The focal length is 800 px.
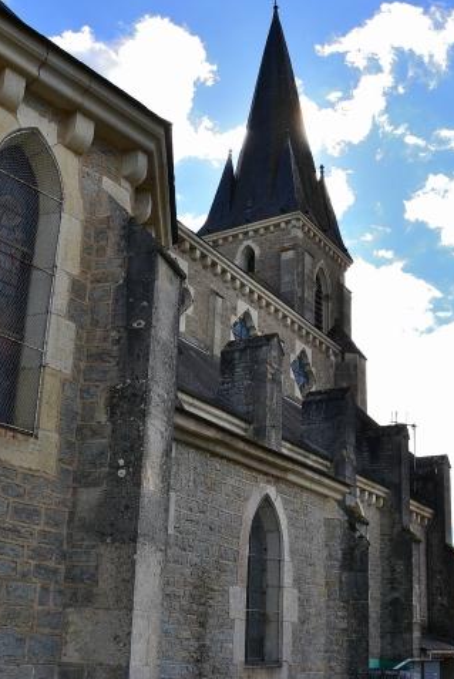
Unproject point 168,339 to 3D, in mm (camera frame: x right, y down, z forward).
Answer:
(-501, 2, 6900)

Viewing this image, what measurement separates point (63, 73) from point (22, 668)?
14.9 feet

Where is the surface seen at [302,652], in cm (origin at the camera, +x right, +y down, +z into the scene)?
(111, 463, 1157)

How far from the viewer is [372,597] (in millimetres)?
20205

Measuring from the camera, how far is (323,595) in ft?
41.0

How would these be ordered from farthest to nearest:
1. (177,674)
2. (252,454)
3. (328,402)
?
1. (328,402)
2. (252,454)
3. (177,674)

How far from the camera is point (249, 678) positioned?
33.2 feet

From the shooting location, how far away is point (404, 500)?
2128 centimetres

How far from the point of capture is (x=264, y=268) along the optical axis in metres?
29.0

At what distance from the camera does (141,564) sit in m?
6.00

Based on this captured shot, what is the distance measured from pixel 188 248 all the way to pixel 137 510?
1504 cm

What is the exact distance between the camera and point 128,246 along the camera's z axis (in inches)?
274

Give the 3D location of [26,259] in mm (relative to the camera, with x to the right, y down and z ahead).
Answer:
(-1612, -637, 6526)

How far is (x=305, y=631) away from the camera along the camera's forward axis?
463 inches

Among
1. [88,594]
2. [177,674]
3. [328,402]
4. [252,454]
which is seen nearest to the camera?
[88,594]

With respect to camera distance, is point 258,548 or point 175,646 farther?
point 258,548

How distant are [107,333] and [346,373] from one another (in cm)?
2122

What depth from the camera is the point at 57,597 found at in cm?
594

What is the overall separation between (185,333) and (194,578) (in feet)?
35.1

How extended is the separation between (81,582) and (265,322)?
57.9 ft

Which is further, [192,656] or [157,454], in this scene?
[192,656]

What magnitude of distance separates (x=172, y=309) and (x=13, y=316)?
1400 millimetres

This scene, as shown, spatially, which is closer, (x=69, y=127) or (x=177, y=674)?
(x=69, y=127)
